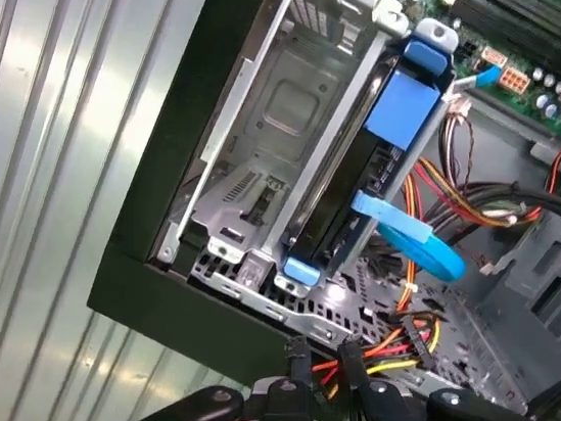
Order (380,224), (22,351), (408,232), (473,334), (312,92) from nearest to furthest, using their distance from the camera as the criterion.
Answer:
(408,232) < (380,224) < (473,334) < (312,92) < (22,351)

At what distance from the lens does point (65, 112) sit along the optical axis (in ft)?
1.138

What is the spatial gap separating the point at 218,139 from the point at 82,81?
9.26 inches

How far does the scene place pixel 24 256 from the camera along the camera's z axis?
38.9cm

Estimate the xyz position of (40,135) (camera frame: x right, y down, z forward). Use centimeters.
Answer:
(-21.0, -6.6, 35.5)

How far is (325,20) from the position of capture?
0.717 ft

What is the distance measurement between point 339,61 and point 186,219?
19.5cm

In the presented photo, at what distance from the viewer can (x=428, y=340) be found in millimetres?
185

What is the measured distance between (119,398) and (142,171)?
352 millimetres

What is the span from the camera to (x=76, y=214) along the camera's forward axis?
37.2cm

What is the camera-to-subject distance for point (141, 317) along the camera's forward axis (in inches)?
7.43

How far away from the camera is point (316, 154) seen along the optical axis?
177 millimetres

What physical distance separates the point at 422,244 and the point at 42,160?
1.109 ft

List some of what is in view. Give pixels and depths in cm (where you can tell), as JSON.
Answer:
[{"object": "disk", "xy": [343, 183], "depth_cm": 18.1}, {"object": "blue data cable", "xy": [413, 242]}]

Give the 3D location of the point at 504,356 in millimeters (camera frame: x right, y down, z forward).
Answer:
(157, 102, 279)

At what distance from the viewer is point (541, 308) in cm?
32.5

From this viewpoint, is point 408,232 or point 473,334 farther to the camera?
point 473,334

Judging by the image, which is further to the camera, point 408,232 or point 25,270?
point 25,270
